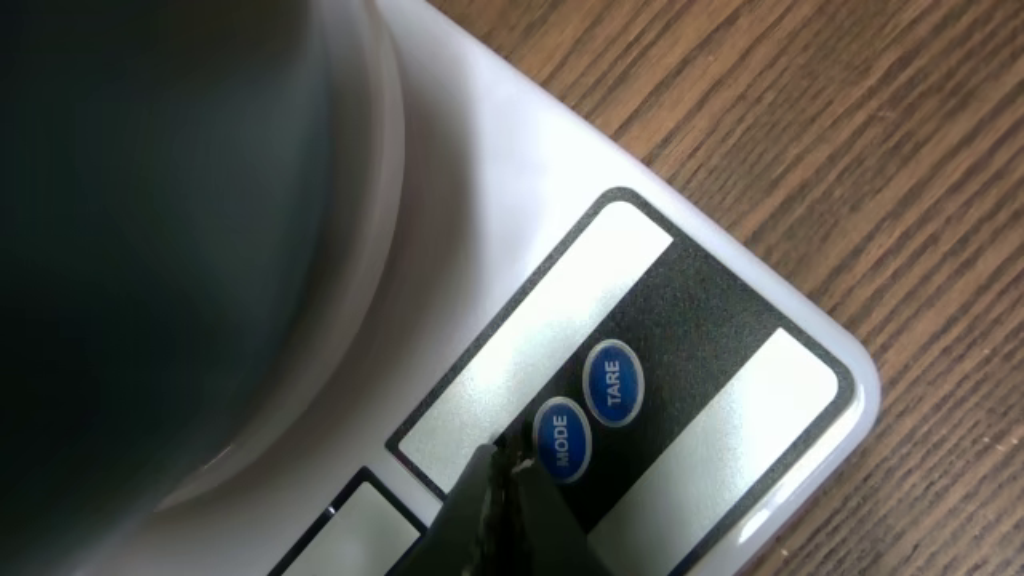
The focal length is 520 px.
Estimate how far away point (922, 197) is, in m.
0.102
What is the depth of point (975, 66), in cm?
10.3
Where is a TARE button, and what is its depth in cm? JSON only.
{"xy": [613, 373], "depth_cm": 9.5}
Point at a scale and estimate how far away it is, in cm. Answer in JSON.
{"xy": [564, 266], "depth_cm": 9.7}
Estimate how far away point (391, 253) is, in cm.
10.4
